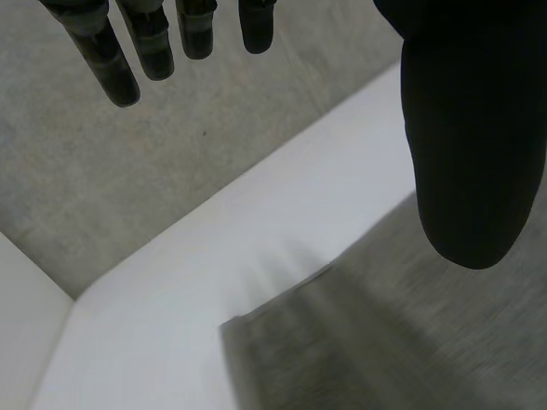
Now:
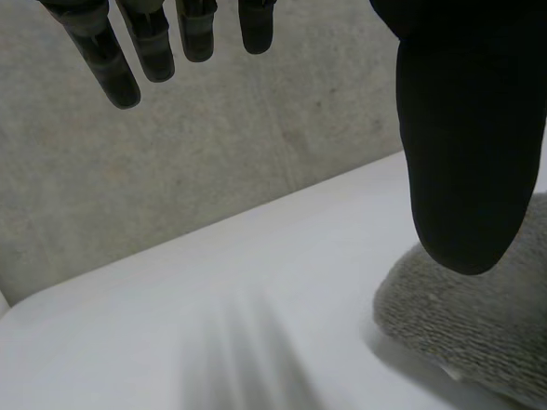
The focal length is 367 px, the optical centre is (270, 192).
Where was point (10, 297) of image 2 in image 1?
[71, 291]
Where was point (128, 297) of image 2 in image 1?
[196, 256]
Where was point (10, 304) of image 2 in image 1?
[73, 298]
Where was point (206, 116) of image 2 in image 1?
[214, 54]
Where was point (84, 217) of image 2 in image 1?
[119, 193]
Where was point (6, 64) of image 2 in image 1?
out of view
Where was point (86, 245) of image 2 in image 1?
[129, 222]
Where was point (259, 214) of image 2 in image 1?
[297, 144]
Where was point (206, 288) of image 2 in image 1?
[278, 223]
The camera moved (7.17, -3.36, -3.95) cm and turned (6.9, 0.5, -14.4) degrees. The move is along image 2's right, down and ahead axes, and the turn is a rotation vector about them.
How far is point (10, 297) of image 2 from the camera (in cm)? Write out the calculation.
In image 1: (71, 291)
Lens distortion: small
Corrected for the turn = (71, 291) rotated by (-6.9, -0.5, 14.4) degrees = (36, 284)
Shift in x = 36 - 10 = 26 px
Pixels from centre = 36 - 270 = -234 px
Depth = (focal length · move right - pixels from centre · move ahead) / shift = (367 · 7.17 - (-234) · (-3.95)) / 26 = (2631.39 - 924.3) / 26 = 1707.09 / 26 = 65.7 cm
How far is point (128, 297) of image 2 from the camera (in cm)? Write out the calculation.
In image 1: (196, 256)
Lens distortion: small
Corrected for the turn = (196, 256) rotated by (-6.9, -0.5, 14.4) degrees = (171, 281)
Shift in x = 171 - 128 = 43 px
Pixels from centre = 171 - 270 = -99 px
Depth = (focal length · move right - pixels from centre · move ahead) / shift = (367 · 7.17 - (-99) · (-3.95)) / 43 = (2631.39 - 391.05) / 43 = 2240.34 / 43 = 52.1 cm
